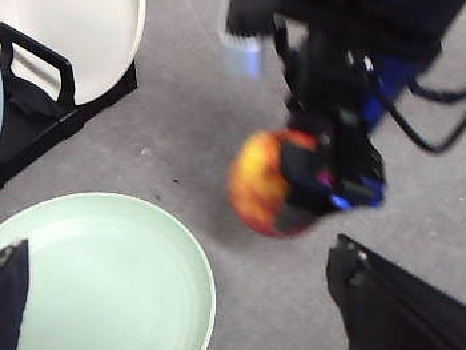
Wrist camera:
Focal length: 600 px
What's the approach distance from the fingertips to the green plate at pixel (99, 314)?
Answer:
~27.4 cm
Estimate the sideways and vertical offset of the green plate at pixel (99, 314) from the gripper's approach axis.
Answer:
Left: 6.3 cm, then down: 21.5 cm
